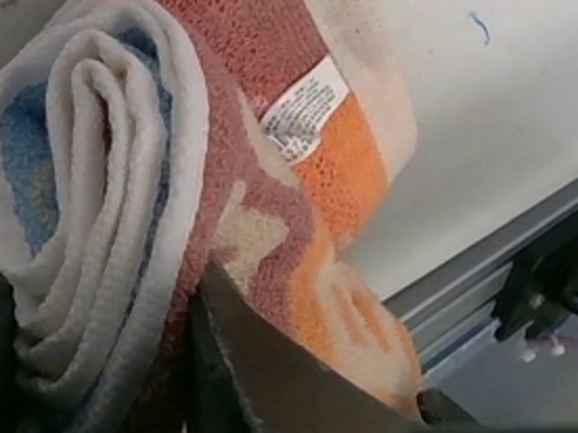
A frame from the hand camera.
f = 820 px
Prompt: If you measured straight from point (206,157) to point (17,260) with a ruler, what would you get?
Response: 3.1 cm

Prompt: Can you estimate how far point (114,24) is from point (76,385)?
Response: 5.3 cm

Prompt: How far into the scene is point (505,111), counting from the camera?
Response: 33.6 cm

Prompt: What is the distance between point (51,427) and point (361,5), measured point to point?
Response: 10.3 cm

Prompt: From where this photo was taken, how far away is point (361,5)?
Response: 16.9 cm

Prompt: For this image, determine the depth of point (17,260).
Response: 11.6 cm

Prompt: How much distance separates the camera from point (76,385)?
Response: 11.2 cm

